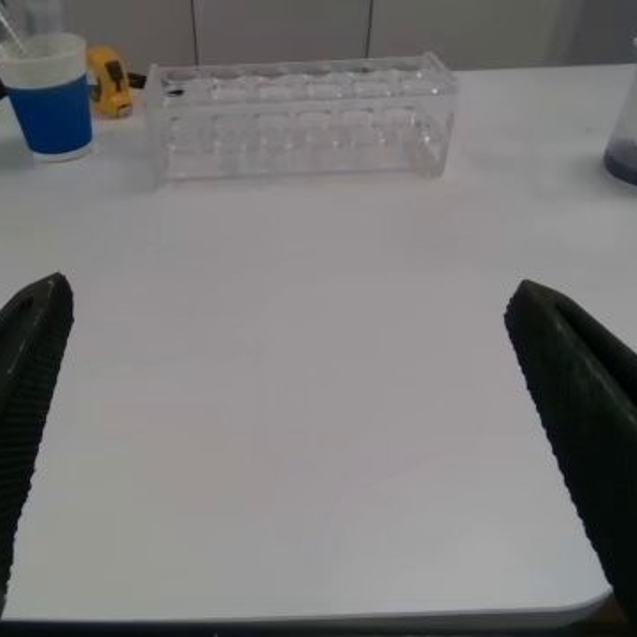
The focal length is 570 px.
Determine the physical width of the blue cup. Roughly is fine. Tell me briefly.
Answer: 0.06m
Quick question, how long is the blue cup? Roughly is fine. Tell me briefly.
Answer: 0.10m or so.
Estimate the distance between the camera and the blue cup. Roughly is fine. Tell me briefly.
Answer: Roughly 0.46m.
